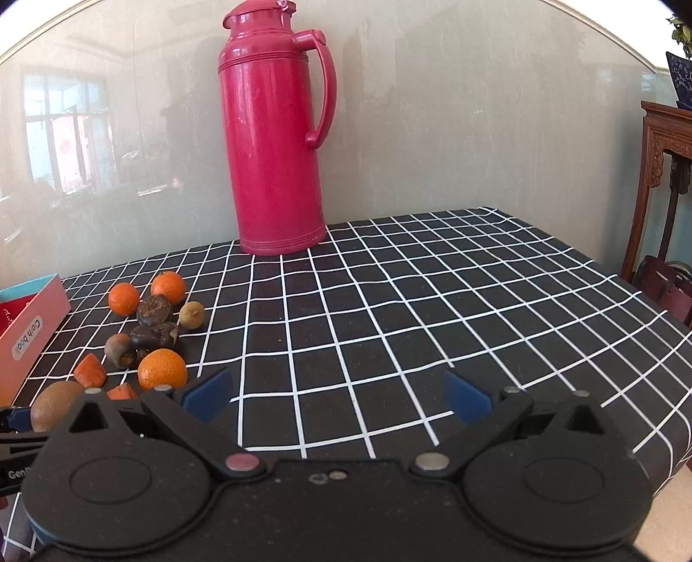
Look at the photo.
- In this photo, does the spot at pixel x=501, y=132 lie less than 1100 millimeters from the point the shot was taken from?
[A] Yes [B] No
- A
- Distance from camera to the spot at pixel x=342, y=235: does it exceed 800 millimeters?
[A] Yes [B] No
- B
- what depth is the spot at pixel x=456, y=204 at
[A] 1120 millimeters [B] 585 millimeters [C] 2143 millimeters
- B
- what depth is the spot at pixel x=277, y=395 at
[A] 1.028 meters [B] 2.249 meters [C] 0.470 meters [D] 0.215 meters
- D
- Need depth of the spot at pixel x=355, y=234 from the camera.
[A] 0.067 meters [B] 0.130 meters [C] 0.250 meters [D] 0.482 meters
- D
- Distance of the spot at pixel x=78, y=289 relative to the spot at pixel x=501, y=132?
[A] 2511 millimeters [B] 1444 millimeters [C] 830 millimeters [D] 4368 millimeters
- C
